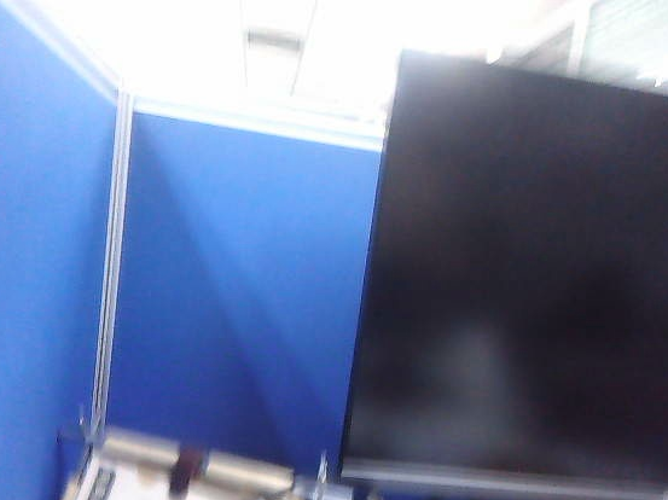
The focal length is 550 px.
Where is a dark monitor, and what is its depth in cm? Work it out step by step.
Pixel: (532, 279)
Edge pixels: (518, 498), (575, 80)
Span in pixels = sqrt((575 - 518)**2 + (498 - 80)**2) = 422 px
Real span ~ 36.2 cm
Distance from the camera = focal length * real span / span in pixels = 550 * 36.2 / 422 = 47.2 cm
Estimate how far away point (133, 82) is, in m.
0.545
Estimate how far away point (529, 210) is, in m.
0.460
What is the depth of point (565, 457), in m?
0.494
